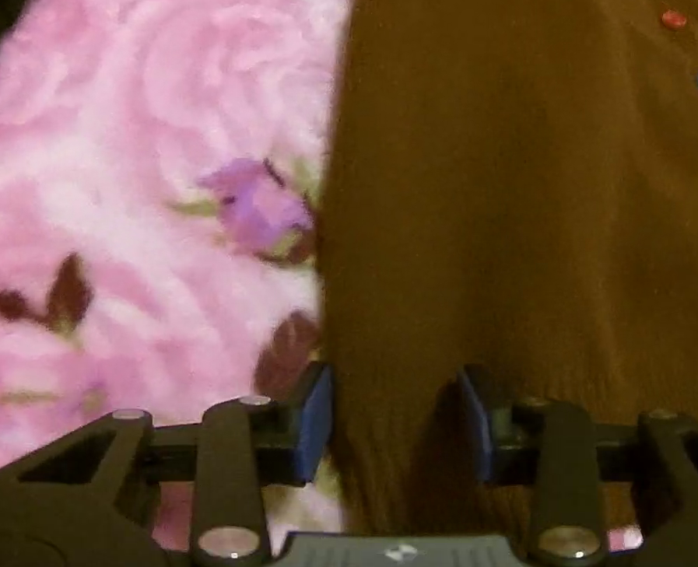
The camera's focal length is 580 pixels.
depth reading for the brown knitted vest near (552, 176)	19 centimetres
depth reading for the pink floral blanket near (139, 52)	18 centimetres
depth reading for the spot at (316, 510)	15 centimetres
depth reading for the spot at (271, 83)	19 centimetres
